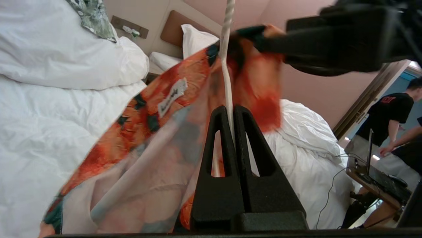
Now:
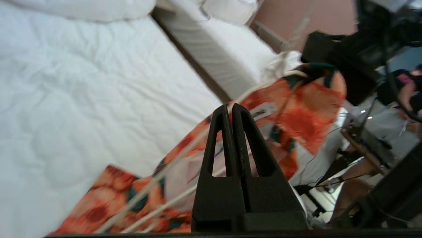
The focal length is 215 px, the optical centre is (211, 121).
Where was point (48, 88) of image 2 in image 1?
[34, 155]
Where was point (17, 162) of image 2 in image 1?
out of view
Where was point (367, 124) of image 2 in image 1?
[372, 163]
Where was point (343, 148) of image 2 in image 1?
[355, 191]
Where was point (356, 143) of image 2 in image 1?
[367, 183]
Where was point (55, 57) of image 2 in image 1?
[46, 124]
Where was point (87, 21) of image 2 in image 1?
[83, 90]
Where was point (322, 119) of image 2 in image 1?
moved
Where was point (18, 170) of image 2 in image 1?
out of view
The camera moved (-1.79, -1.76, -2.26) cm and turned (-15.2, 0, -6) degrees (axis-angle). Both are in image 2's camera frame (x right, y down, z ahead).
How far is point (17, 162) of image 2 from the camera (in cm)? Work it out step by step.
Match in image 1: out of view, so can't triangulate
Estimated depth ≈ 37.6 cm
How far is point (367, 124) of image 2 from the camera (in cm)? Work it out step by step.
Match in image 1: (372, 163)
Lens distortion: small
Without the rotation = (372, 163) rotated by (15.2, 0, 6) degrees = (366, 122)
Parallax in y = 122 - 124 = -2 px, too small to triangulate
Estimated depth ≈ 127.2 cm
